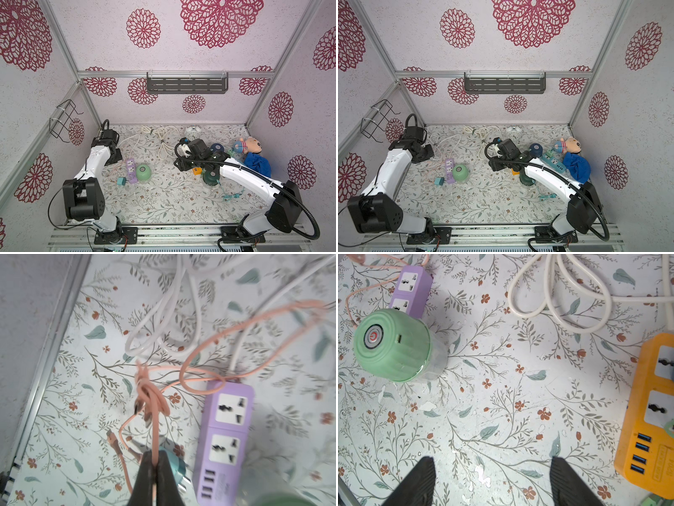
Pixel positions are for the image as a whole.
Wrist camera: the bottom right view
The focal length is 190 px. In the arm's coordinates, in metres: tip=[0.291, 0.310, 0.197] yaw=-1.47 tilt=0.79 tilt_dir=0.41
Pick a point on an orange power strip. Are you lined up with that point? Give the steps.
Orange power strip: pixel (655, 417)
Spot straight below the gripper: (532, 437)
Error right in the image ≈ 0.134 m
Error up in the image ≈ 0.025 m
Image right, in the arm's axes = (cos(yaw), sin(yaw)) = (cos(-1.47), sin(-1.47)) = (0.101, -0.995)
Image up, in the arm's axes = (-sin(yaw), cos(yaw)) = (0.995, 0.101)
Move = error right · image right + error up · image up = 0.134 · (0.101, -0.995) + 0.025 · (0.995, 0.101) = (0.038, -0.131) m
New position = tip + move = (0.291, 0.310) + (0.038, -0.131) = (0.329, 0.179) m
Distance to move = √(0.038² + (-0.131)²) = 0.136 m
Lined up (within 0.02 m)? 0.136 ≥ 0.02, so no
